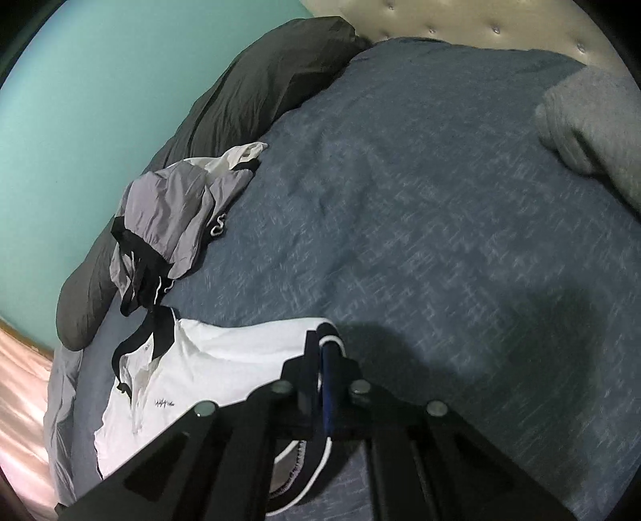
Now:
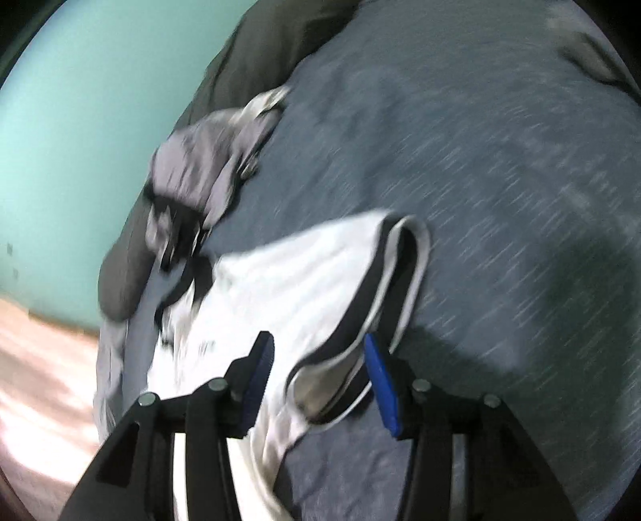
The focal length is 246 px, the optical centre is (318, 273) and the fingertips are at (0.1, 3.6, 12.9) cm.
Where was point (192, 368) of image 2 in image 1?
[151, 421]
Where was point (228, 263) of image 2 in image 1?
[188, 329]
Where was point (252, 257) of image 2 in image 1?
[212, 331]
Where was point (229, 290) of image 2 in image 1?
[189, 357]
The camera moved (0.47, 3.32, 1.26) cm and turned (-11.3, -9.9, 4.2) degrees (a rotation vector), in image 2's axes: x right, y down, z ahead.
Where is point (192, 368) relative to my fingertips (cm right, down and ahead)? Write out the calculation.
In image 1: (151, 421)
Lens distortion: too large to triangulate
Depth by eye ~ 29.0 cm
Right of the camera ~ -17.3 cm
Down from the camera ~ 13.2 cm
From the fingertips = (right, down, depth) - fingertips = (-17.3, 13.2, 29.0) - (0.1, 3.6, 12.9) = (-17.4, 9.6, 16.1) cm
Between the fingers? no
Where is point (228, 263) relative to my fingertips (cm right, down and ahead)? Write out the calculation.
In image 1: (188, 329)
Lens distortion: too large to triangulate
Depth by eye ~ 31.2 cm
Right of the camera ~ -12.0 cm
Down from the camera ~ -1.4 cm
From the fingertips = (right, down, depth) - fingertips = (-12.0, -1.4, 31.2) - (0.1, 3.6, 12.9) = (-12.1, -5.0, 18.3) cm
Between the fingers? no
